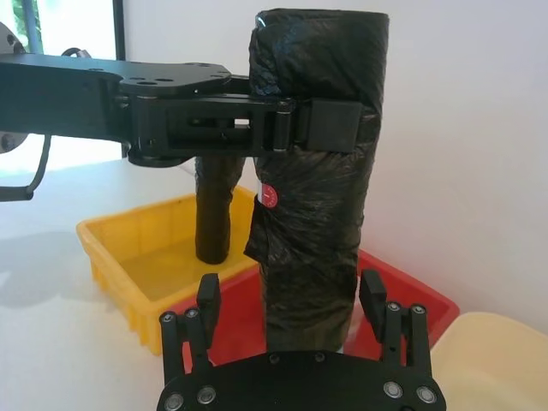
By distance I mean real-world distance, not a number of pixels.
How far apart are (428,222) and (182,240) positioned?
34.5 cm

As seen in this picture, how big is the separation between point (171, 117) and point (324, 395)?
98 mm

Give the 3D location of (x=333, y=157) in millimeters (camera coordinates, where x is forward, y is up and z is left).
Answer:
(130, 19, -22)

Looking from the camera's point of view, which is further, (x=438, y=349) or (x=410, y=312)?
(x=438, y=349)

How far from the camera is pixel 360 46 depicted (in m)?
0.114

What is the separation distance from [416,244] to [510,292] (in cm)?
11.4

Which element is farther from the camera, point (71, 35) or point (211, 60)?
point (71, 35)

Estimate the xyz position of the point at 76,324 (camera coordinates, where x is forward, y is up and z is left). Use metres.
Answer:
(0.351, -0.126, 0.210)

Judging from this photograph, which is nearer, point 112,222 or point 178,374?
point 178,374

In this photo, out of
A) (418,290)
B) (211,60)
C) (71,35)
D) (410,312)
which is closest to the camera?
(410,312)

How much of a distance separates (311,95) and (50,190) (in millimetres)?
606

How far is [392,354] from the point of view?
12.3cm

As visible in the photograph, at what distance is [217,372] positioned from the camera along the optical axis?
107 millimetres

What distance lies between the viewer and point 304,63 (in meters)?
0.116

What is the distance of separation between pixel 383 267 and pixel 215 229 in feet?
0.720

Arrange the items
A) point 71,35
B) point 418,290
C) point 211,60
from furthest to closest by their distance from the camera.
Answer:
1. point 71,35
2. point 211,60
3. point 418,290

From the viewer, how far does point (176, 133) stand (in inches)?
4.50

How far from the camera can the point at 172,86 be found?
0.108 m

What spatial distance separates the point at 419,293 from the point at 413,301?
0.050 feet

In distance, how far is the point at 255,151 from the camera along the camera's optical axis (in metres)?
0.121

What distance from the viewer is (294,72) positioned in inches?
4.63

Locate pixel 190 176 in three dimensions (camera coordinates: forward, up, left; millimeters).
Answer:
(653, 56, 165)

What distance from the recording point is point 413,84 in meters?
0.391
